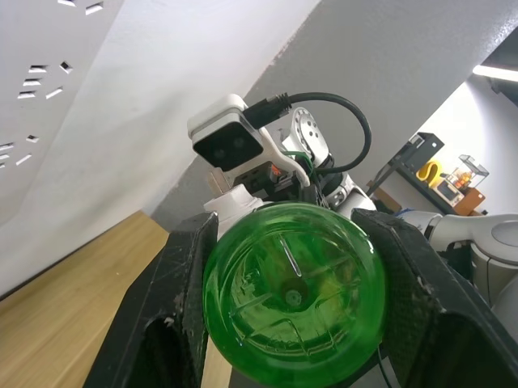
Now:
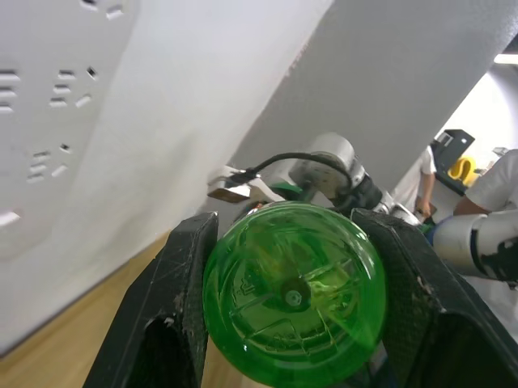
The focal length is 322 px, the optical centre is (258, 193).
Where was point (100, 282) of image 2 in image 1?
[62, 259]
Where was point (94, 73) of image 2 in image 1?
[68, 67]
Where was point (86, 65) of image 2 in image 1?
[60, 60]
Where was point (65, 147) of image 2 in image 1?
[33, 137]
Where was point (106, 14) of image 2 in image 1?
[85, 11]
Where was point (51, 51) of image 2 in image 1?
[22, 47]
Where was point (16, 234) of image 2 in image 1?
out of view
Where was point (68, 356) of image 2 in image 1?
[22, 334]
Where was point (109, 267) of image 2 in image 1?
[72, 245]
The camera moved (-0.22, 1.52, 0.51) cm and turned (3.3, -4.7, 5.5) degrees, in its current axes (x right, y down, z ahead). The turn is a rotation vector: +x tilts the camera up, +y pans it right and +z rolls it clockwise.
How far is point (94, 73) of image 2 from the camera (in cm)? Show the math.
In image 1: (68, 67)
Lens distortion: small
Without the rotation = (68, 67) rotated by (-3.3, 4.7, -5.5) degrees = (96, 109)
Disparity in y = 109 − 73 = 36 px
Pixels from centre = 109 − 193 = -84 px
Depth = (focal length × move down − pixels from centre × move ahead) / disparity = (322 × 1.52 − (-84) × 0.51) / 36 = (489.44 − (-42.84)) / 36 = 532.28 / 36 = 14.8 cm
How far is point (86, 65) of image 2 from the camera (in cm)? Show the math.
In image 1: (60, 60)
Lens distortion: small
Without the rotation = (60, 60) rotated by (-3.3, 4.7, -5.5) degrees = (88, 104)
Disparity in y = 104 − 65 = 39 px
Pixels from centre = 104 − 193 = -89 px
Depth = (focal length × move down − pixels from centre × move ahead) / disparity = (322 × 1.52 − (-89) × 0.51) / 39 = (489.44 − (-45.39)) / 39 = 534.83 / 39 = 13.7 cm
